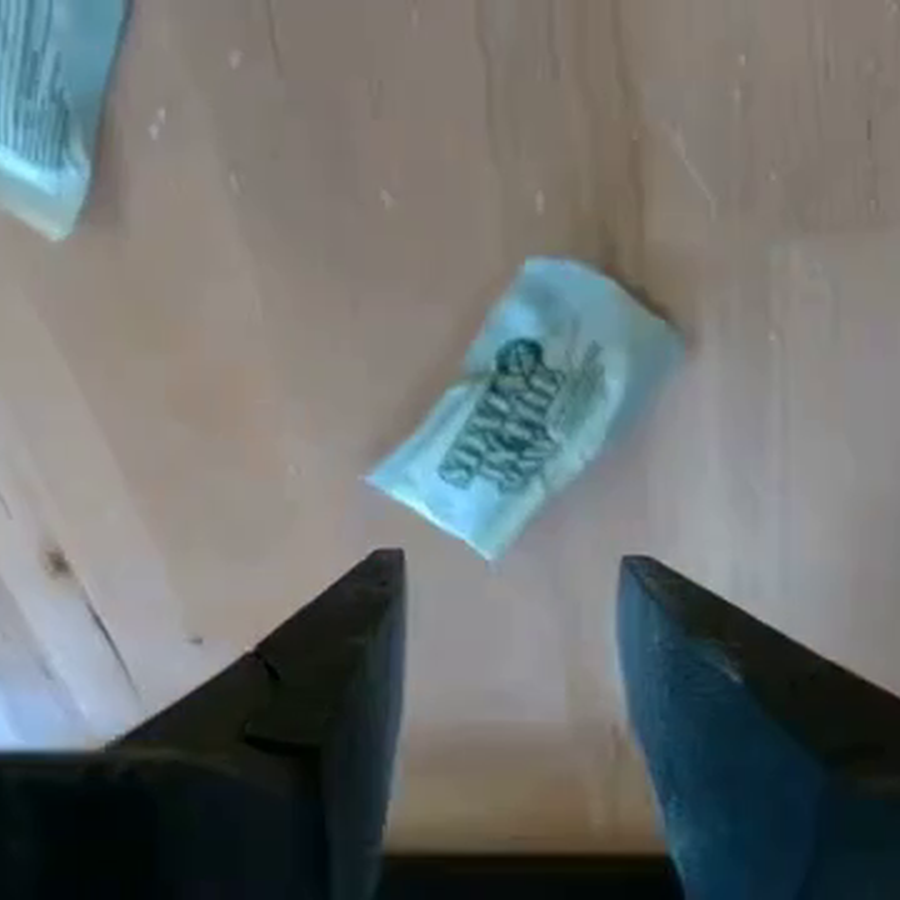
(1) Along the gripper's pointing direction, how far is the fingertip plane from the green-and-white Truvia sachet at (8,61)?
(a) 2.8 cm
(b) 1.7 cm
(c) 4.7 cm
Solution: c
(2) In the wrist camera, up or down from the end effector centerline, how far is the green-and-white Truvia sachet at (8,61)?
(a) 7.2 cm up
(b) 7.2 cm down
Solution: a
(3) left or right to line up w/ the green-and-white Truvia sachet at (8,61)?
(a) right
(b) left
Solution: b
